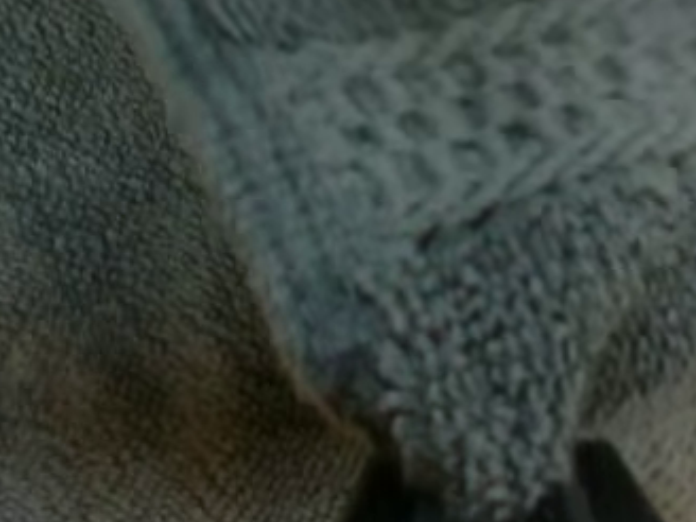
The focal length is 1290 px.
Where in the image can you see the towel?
(363, 83)

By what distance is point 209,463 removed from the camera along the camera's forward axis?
0.586 feet

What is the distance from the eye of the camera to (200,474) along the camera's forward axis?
179mm

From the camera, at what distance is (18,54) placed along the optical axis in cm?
17.6

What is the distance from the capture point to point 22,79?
0.177 meters
